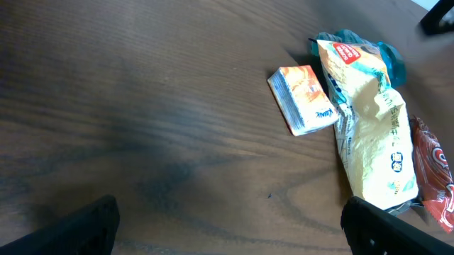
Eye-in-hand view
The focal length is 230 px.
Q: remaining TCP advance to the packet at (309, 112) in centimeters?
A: 14.7 cm.
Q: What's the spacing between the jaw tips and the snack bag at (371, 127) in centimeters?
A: 21.5 cm.
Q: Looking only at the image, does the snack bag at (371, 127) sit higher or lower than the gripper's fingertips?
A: Higher.
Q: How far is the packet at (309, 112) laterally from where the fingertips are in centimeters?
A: 8.3 cm to the right.
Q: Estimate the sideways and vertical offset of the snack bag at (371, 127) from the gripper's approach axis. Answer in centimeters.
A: 15.2 cm to the right and 3.4 cm down.
